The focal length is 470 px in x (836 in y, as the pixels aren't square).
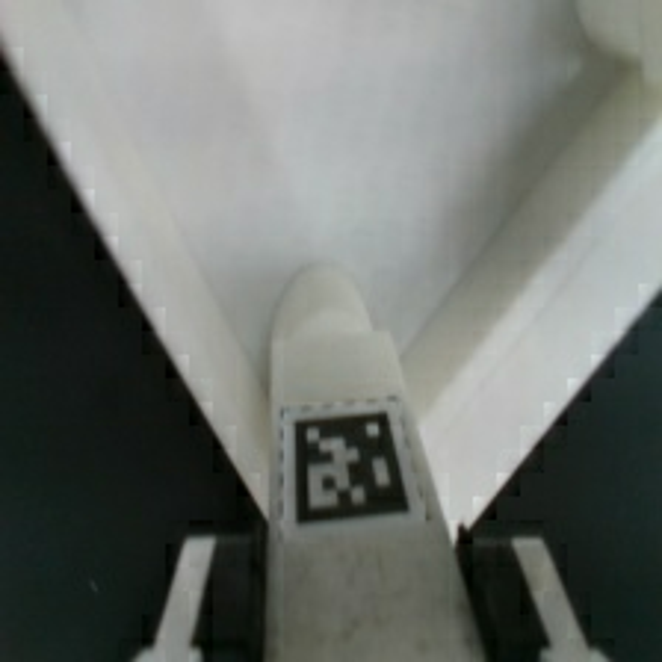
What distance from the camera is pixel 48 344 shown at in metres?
0.142

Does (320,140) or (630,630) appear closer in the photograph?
(320,140)

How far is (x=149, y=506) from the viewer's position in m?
0.158

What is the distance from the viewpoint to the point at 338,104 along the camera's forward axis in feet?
0.455

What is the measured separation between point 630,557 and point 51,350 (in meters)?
0.219

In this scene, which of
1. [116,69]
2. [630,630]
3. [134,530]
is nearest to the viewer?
[116,69]

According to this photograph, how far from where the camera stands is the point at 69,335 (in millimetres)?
143

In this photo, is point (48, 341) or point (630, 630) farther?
point (630, 630)

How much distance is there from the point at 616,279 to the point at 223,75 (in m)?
0.116

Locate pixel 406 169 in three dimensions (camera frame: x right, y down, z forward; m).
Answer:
(0.022, -0.027, 0.145)

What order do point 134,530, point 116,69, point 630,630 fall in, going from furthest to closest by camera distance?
point 630,630
point 134,530
point 116,69

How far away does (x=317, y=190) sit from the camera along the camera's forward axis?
0.143m

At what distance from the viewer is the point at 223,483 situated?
0.524ft

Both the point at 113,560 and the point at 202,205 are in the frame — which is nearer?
the point at 202,205

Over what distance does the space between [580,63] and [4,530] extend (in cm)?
20.3

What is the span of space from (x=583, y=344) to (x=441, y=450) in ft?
0.145

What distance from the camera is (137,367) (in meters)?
0.148

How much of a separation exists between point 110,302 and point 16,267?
26mm

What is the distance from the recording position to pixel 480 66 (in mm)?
142

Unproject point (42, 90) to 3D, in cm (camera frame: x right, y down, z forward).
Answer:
(-6.7, -3.0, 10.6)

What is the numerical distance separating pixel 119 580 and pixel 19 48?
10.2cm

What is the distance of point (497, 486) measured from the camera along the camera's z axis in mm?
141

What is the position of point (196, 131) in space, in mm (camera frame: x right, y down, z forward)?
(-40, -31, 134)
